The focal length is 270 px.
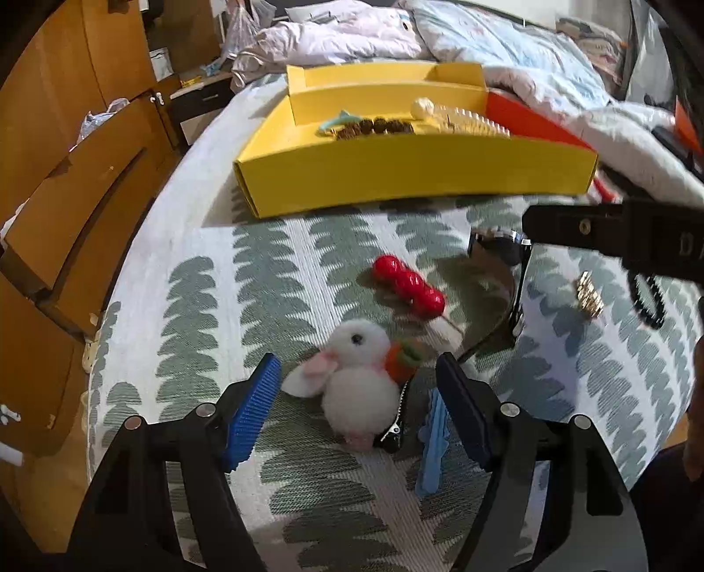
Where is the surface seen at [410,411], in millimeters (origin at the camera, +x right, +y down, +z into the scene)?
(29, 63, 125)

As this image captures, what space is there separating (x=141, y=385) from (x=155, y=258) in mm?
132

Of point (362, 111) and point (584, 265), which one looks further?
point (362, 111)

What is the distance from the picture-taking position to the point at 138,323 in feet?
0.540

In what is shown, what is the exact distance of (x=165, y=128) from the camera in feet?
3.593

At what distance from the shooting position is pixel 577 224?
0.079m

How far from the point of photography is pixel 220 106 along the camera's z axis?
1114 millimetres

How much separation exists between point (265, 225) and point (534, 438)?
220 millimetres

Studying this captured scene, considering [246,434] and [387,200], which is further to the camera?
[387,200]

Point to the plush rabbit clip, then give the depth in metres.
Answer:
(356,387), 0.106 metres

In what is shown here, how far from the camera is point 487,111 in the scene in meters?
0.341

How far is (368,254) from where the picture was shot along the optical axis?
0.193 meters

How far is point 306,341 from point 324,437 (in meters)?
0.057

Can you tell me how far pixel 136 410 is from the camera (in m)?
0.117

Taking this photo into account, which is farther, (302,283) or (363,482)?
(302,283)

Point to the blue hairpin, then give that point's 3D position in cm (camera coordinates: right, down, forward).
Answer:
(434, 445), at (3.6, 7.0, 10.3)

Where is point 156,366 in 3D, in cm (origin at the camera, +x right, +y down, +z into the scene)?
(-12.8, 5.2, 13.7)

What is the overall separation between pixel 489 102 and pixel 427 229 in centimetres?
32.5

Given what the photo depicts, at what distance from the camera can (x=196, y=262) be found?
191mm
